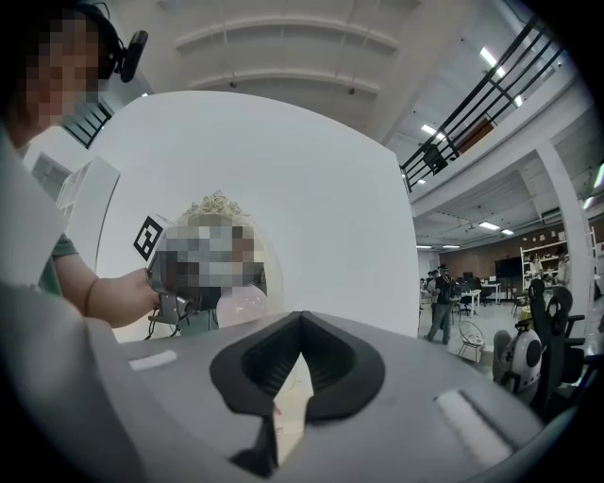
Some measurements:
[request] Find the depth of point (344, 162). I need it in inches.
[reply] 24.8
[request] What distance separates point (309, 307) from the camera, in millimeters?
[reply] 470
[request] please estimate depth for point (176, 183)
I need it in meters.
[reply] 0.465
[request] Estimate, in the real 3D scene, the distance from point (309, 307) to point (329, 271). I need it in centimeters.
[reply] 14.8
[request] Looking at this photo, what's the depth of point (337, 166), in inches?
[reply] 24.2
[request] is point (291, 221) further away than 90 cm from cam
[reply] no
